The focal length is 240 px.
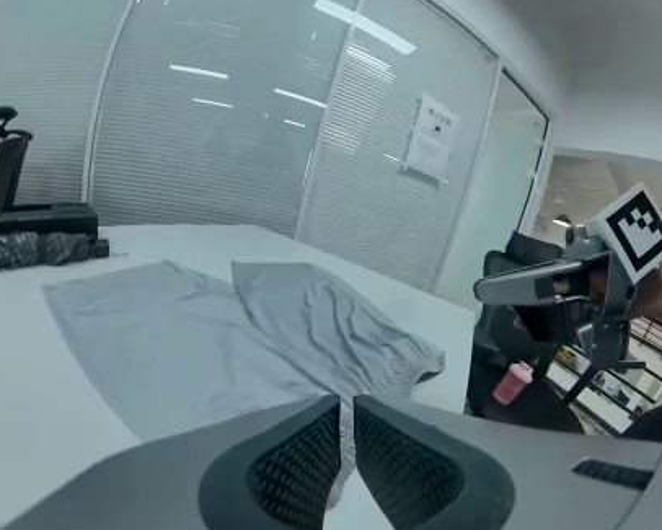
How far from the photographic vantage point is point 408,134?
4.313 feet

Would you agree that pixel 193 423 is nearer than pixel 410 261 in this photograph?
Yes

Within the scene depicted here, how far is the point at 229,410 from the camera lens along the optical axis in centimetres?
21.2

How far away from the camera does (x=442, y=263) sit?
1748 mm

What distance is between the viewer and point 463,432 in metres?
0.06

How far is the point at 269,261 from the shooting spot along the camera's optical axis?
26.73 inches

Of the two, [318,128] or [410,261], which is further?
[410,261]

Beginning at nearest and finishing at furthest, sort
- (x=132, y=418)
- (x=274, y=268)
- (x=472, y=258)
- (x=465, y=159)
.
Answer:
(x=132, y=418)
(x=274, y=268)
(x=465, y=159)
(x=472, y=258)

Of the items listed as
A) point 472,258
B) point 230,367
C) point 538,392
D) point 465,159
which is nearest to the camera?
point 230,367

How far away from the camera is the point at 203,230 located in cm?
83.4

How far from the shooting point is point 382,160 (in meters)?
1.32

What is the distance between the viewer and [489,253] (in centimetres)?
112.3

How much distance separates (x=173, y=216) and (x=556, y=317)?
1357 millimetres

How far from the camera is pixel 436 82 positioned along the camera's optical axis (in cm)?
124.5

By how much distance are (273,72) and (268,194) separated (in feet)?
1.95

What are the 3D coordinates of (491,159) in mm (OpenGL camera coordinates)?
(1238, 844, -1631)

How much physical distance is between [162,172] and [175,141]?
0.502 feet

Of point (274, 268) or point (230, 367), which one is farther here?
point (274, 268)

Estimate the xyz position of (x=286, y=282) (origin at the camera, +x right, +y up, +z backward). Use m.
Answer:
(-0.103, -0.041, -0.560)

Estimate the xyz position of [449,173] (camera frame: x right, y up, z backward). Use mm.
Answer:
(782, 620, -1499)

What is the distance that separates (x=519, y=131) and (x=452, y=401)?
2385 millimetres

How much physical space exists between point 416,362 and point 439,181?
1462 millimetres

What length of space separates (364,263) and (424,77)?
1.20m
